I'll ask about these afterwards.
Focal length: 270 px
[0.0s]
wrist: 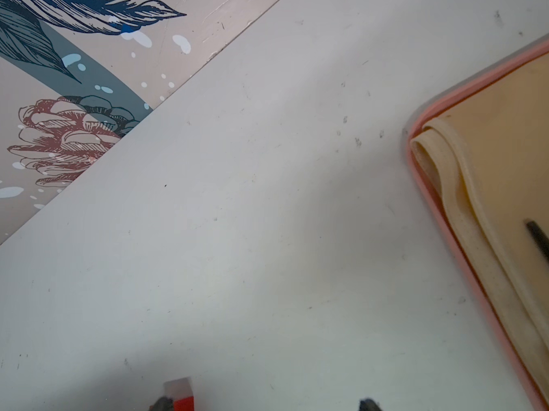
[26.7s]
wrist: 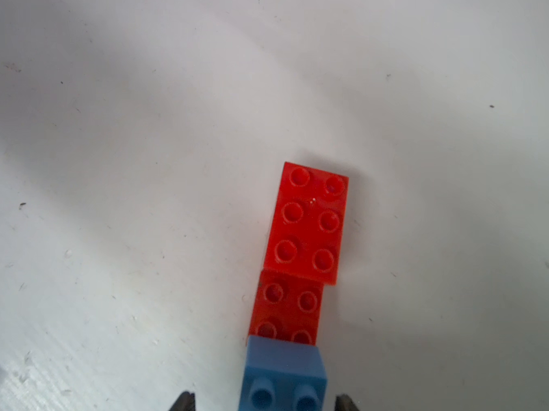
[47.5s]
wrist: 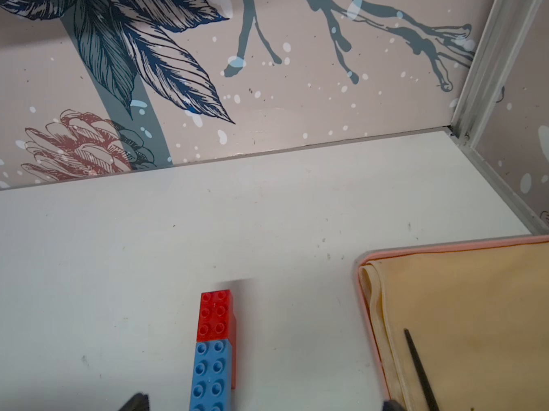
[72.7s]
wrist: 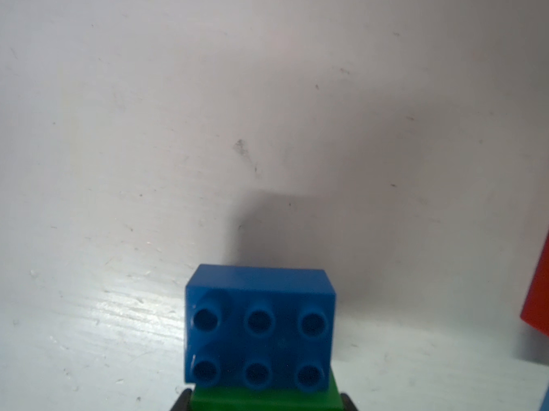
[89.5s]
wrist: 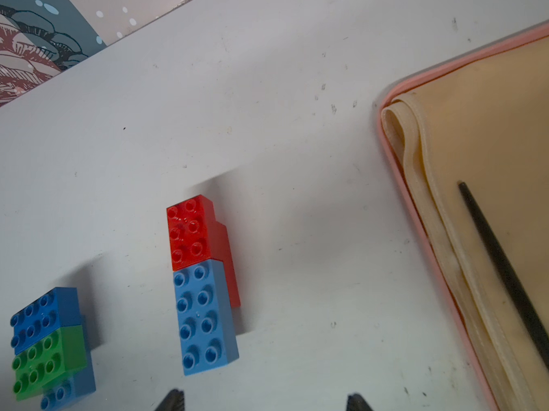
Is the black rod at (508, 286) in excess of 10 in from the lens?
no
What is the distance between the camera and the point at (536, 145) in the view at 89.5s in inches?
7.3 in
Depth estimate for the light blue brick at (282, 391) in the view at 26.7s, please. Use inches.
4.0 in
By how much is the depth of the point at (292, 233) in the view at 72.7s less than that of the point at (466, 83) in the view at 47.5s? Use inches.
14.4 in
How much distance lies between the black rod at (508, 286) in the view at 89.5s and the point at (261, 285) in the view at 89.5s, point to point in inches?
6.2 in
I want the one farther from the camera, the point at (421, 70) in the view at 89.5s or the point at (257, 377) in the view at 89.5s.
the point at (421, 70) in the view at 89.5s
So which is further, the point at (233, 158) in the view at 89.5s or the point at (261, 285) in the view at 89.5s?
the point at (233, 158) in the view at 89.5s
